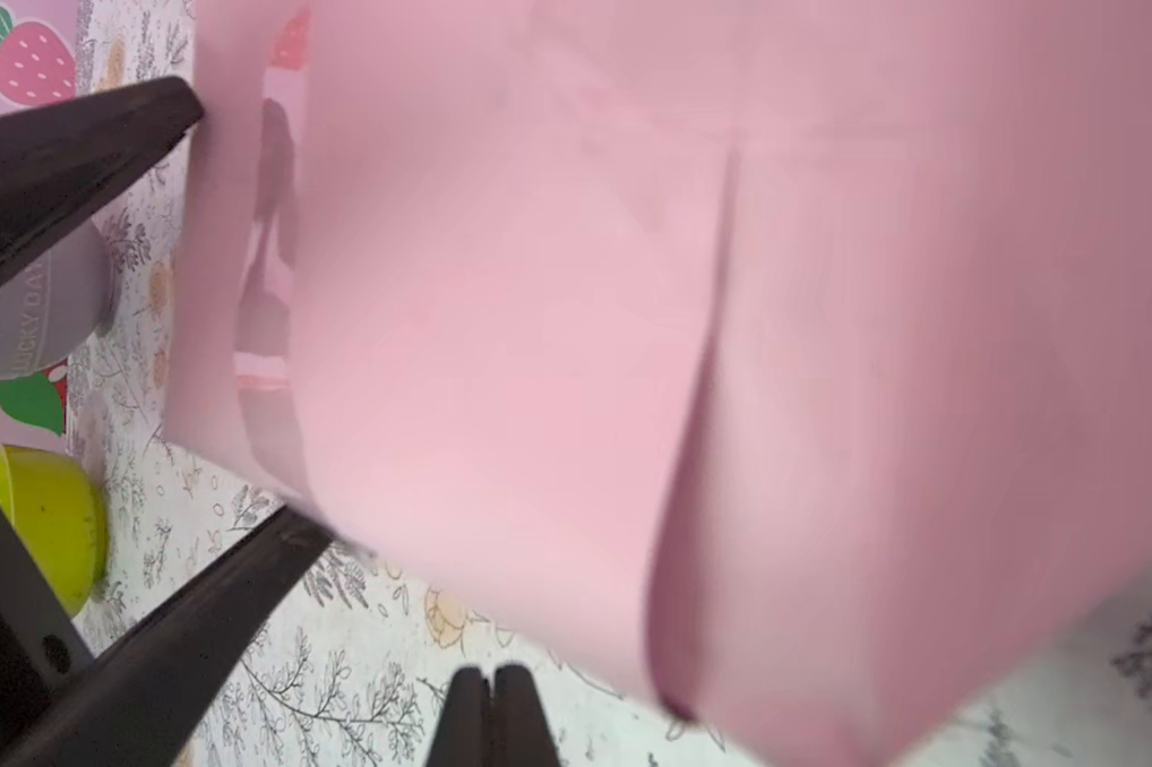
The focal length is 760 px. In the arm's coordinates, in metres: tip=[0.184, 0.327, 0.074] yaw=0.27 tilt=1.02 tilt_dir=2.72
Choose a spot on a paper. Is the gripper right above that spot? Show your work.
Paper: at (775, 147)
Where the gripper would land: (765, 610)
Error right in the picture ≈ 0.053 m
Error up in the picture ≈ 0.053 m
Picture right, in the arm's axes = (cos(yaw), sin(yaw)) = (cos(0.27), sin(0.27)) = (0.964, 0.267)
Picture up, in the arm's axes = (-sin(yaw), cos(yaw)) = (-0.267, 0.964)
Move = error right * picture right + error up * picture up = 0.053 * (0.964, 0.267) + 0.053 * (-0.267, 0.964) = (0.037, 0.065) m
Goal = tip + move = (0.184, 0.327) + (0.037, 0.065) = (0.221, 0.392) m
Length of the move = sqrt(0.037^2 + 0.065^2) = 0.075 m
Lined up (within 0.02 m)? 0.075 >= 0.02, so no
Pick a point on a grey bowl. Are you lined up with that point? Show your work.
Grey bowl: at (45, 311)
Where the gripper would land: (765, 610)
Error right in the picture ≈ -0.410 m
Error up in the picture ≈ 0.070 m
Picture right, in the arm's axes = (cos(yaw), sin(yaw)) = (cos(0.27), sin(0.27)) = (0.964, 0.267)
Picture up, in the arm's axes = (-sin(yaw), cos(yaw)) = (-0.267, 0.964)
Move = error right * picture right + error up * picture up = -0.410 * (0.964, 0.267) + 0.070 * (-0.267, 0.964) = (-0.414, -0.042) m
Goal = tip + move = (0.184, 0.327) + (-0.414, -0.042) = (-0.230, 0.285) m
Length of the move = sqrt((-0.414)^2 + (-0.042)^2) = 0.416 m
Lined up (within 0.02 m)? 0.416 >= 0.02, so no
